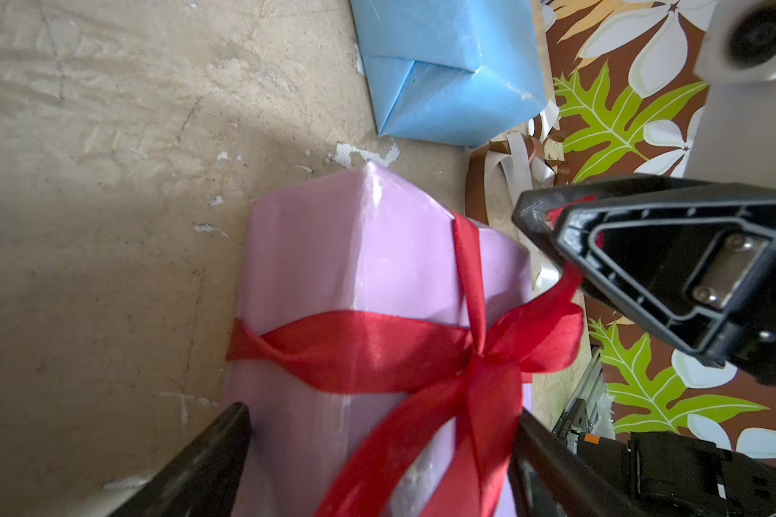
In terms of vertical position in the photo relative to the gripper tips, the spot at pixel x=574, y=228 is further up.
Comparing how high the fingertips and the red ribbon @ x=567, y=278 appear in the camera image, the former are lower.
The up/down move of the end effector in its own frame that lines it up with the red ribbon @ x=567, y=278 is 2.4 centimeters up.
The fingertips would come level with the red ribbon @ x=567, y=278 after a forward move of 4.4 centimeters.
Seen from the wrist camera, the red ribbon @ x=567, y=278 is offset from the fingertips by 8.0 centimeters right.
